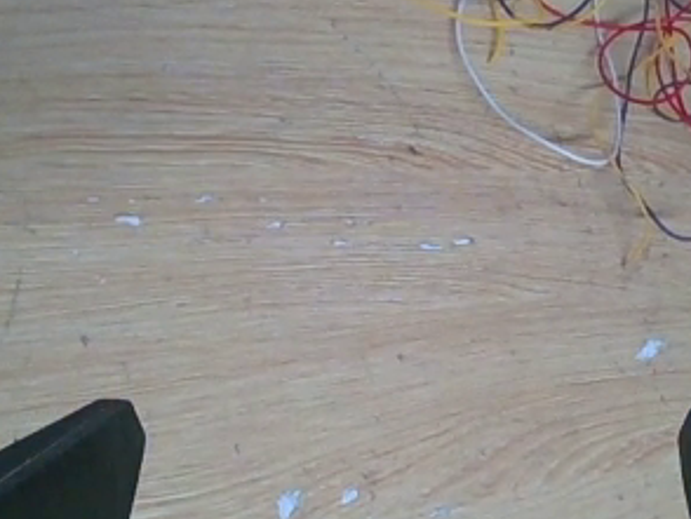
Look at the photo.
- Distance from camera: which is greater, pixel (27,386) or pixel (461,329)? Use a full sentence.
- Ranking pixel (27,386) and pixel (461,329) by depth, the farther comes out as pixel (461,329).
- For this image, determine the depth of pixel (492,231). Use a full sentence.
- Relative to the camera, pixel (492,231) sits at a depth of 37.8 cm.
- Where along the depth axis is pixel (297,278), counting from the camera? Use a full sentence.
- The camera is separated from pixel (297,278) by 33.8 cm.
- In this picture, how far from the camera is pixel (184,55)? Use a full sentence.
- Pixel (184,55) has a depth from the camera of 33.4 cm.
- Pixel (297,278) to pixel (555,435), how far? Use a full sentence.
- As the crow flies, pixel (297,278) to pixel (555,435) is 13.0 cm.
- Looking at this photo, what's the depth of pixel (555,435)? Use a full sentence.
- Pixel (555,435) has a depth from the camera of 37.5 cm.
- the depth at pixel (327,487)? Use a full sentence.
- In this image, the depth of pixel (327,487) is roughly 32.9 cm.
